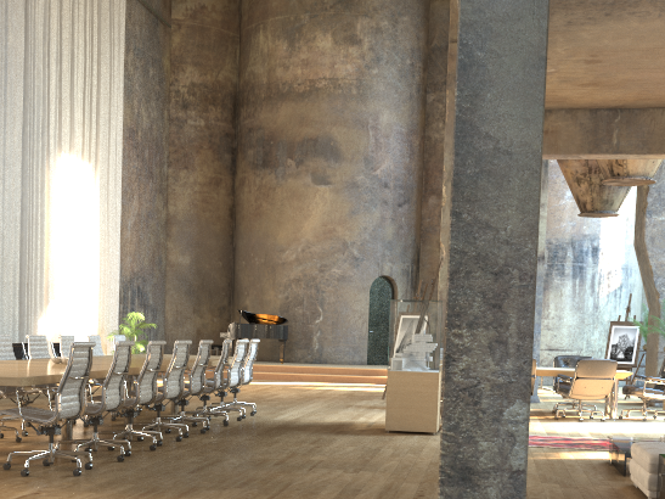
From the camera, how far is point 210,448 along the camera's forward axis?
1006 cm

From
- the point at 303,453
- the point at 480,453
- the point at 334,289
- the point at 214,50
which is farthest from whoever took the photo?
the point at 214,50

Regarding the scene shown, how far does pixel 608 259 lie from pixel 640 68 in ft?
52.1

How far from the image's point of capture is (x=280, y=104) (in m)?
27.8

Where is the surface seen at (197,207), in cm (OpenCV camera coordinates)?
(-356, -109, 2841)

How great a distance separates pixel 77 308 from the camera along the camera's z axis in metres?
21.4

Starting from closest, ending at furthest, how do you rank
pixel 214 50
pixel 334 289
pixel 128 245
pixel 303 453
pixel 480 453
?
pixel 480 453, pixel 303 453, pixel 128 245, pixel 334 289, pixel 214 50

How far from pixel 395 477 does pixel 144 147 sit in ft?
62.1

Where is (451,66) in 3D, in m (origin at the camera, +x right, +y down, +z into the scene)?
(2.15, -3.29, 20.50)

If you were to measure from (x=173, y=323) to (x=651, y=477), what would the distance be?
69.9 feet

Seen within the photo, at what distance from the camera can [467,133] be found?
5649mm

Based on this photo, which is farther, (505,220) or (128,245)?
(128,245)

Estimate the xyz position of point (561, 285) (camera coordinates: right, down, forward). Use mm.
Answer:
(5475, 899, 26264)

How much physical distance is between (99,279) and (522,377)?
1790 cm

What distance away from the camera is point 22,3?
1912cm

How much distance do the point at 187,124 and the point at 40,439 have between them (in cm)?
1886

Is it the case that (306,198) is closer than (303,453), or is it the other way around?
(303,453)

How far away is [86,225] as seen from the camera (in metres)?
22.0

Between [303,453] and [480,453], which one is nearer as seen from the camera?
[480,453]

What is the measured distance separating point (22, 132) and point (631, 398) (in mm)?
12756

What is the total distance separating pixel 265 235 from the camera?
91.0 feet

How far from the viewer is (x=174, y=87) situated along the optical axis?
28.3 meters

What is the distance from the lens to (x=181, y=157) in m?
28.3
